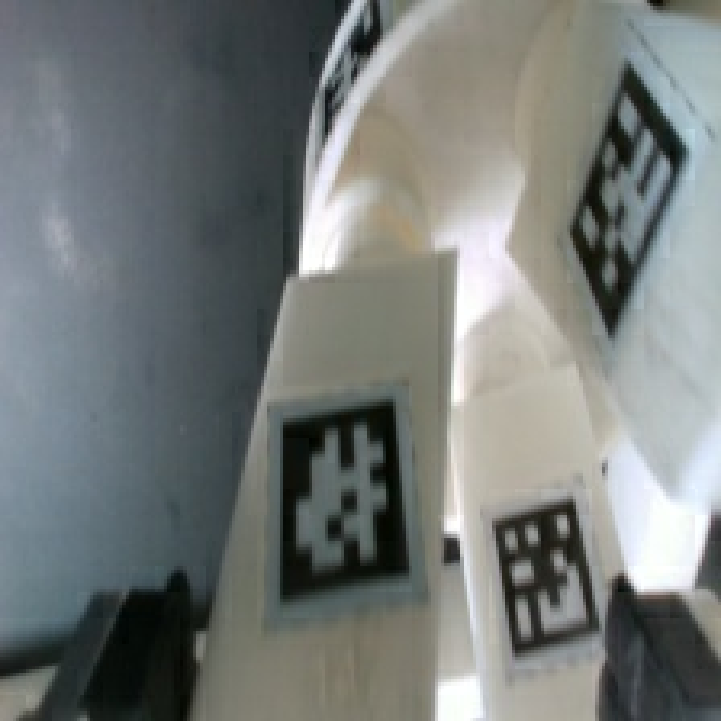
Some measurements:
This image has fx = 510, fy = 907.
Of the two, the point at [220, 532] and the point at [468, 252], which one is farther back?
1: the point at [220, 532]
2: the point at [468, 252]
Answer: 1
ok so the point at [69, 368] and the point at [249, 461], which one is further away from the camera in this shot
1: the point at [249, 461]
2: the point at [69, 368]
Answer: 2
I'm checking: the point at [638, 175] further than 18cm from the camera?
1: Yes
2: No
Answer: 2
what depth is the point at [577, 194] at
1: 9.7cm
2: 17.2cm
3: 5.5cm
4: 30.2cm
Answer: 1
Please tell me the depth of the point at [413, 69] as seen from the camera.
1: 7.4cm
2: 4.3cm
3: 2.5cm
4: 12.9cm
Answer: 4
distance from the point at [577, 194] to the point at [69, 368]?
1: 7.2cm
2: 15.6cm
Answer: 2
